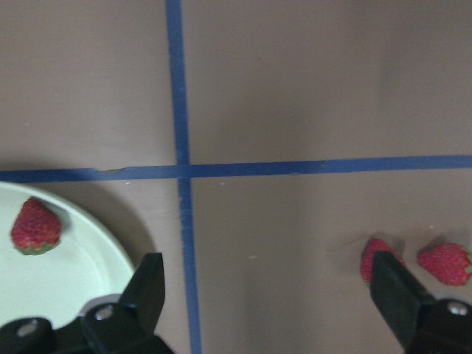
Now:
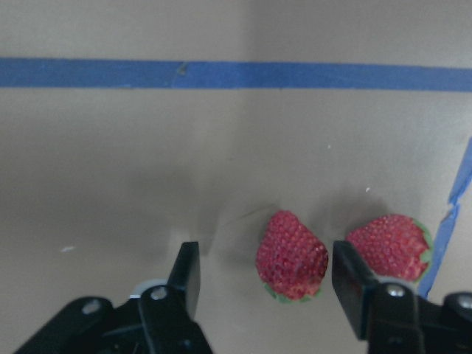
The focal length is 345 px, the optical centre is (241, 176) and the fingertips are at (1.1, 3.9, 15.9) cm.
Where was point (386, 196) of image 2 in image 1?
[445, 231]
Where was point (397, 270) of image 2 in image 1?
[450, 277]
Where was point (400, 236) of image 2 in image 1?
[453, 256]
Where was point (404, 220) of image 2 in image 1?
[455, 246]
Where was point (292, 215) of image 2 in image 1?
[382, 242]
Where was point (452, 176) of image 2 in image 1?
out of view
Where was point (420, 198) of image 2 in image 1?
[469, 233]
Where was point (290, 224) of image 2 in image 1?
[381, 247]
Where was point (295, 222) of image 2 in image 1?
[384, 246]
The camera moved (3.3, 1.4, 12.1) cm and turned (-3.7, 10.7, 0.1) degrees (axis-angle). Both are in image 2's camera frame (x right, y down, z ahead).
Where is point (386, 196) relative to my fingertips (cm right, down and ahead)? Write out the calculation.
Match in image 1: (445, 231)
Lens distortion: small
Without the rotation = (445, 231) rotated by (3.7, -10.7, -0.1) degrees = (365, 204)
Parallax in x = 365 − 386 = -21 px
Pixels from centre = 365 − 241 = 124 px
Depth = (focal length × move right − pixels from centre × move ahead) ÷ parallax = (345 × 3.3 − 124 × 12.1) ÷ (-21) = (1138.5 − 1500.4) ÷ (-21) = -361.9 ÷ (-21) = 17.2 cm
Right of the camera = (x − centre x) × depth ÷ focal length = (386 − 241) × 17.2 ÷ 345 = 7.2 cm
Down from the camera = (y − centre y) × depth ÷ focal length = (196 − 176) × 17.2 ÷ 345 = 1.0 cm
From the fingertips = (right, down, depth) − fingertips = (7.2, 1.0, 17.2) − (1.1, 3.9, 15.9) = (6.1, -2.9, 1.3) cm
If I closed now, would that point be between the fingertips? no
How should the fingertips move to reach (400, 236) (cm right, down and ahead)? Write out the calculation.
Match in image 1: (453, 256)
Lens distortion: small
Without the rotation = (453, 256) rotated by (3.7, -10.7, -0.1) degrees = (371, 227)
Parallax in x = 371 − 400 = -29 px
Pixels from centre = 371 − 241 = 130 px
Depth = (focal length × move right − pixels from centre × move ahead) ÷ parallax = (345 × 3.3 − 130 × 12.1) ÷ (-29) = (1138.5 − 1573) ÷ (-29) = -434.5 ÷ (-29) = 15.0 cm
Right of the camera = (x − centre x) × depth ÷ focal length = (400 − 241) × 15.0 ÷ 345 = 6.9 cm
Down from the camera = (y − centre y) × depth ÷ focal length = (236 − 176) × 15.0 ÷ 345 = 2.6 cm
From the fingertips = (right, down, depth) − fingertips = (6.9, 2.6, 15.0) − (1.1, 3.9, 15.9) = (5.8, -1.3, -0.9) cm
If I closed now, would that point be between the fingertips? no
